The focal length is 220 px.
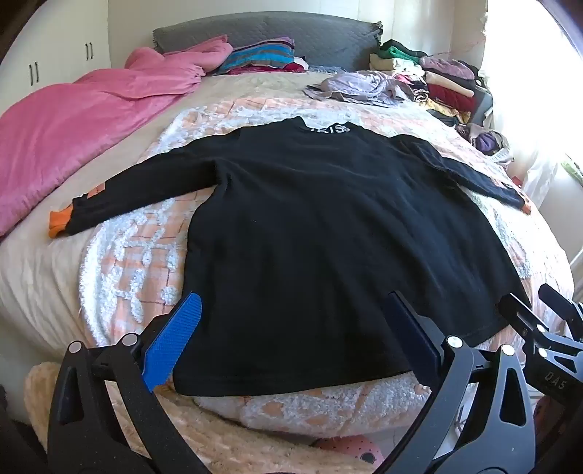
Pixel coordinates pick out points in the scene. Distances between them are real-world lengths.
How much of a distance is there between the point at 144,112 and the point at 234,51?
1.35 metres

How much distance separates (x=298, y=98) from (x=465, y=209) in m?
0.69

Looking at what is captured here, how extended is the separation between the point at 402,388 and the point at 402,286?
0.326ft

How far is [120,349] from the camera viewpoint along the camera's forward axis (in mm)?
55

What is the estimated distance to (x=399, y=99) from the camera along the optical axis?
0.78 meters

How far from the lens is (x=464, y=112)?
1.27m

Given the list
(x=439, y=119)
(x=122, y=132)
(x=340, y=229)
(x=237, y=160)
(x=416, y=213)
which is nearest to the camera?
(x=340, y=229)

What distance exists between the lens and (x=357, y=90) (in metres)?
0.76

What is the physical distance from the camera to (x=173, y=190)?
11.04 inches

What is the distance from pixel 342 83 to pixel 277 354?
94.1 cm

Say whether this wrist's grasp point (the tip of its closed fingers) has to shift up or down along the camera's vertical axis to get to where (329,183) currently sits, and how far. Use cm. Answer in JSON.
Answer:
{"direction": "up", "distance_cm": 9.6}

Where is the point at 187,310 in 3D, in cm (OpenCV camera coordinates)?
(-5.0, 3.8, 9.4)

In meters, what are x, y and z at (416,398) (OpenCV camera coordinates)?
(0.118, 0.157, 0.141)

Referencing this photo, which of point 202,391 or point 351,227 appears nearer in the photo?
point 202,391

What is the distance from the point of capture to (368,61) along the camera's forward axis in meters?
1.58

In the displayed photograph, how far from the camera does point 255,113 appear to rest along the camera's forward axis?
0.54m

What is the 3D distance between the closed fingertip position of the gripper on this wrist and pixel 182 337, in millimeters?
68

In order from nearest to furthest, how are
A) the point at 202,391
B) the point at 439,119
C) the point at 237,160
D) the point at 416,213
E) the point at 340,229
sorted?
the point at 202,391
the point at 340,229
the point at 416,213
the point at 237,160
the point at 439,119

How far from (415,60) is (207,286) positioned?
6.959 feet

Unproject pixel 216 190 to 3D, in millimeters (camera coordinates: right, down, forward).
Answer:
(-88, -48, 251)

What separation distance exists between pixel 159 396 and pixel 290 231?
0.21 m

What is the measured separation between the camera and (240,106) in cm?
55.1

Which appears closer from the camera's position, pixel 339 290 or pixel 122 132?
pixel 339 290

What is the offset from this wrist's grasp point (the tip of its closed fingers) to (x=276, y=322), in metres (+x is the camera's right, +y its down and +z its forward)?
(-0.012, 0.039, 0.040)

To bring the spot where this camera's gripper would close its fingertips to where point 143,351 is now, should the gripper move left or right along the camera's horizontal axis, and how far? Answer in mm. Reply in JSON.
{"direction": "left", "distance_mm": 53}

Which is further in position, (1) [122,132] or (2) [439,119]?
(2) [439,119]

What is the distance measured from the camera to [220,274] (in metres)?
0.19
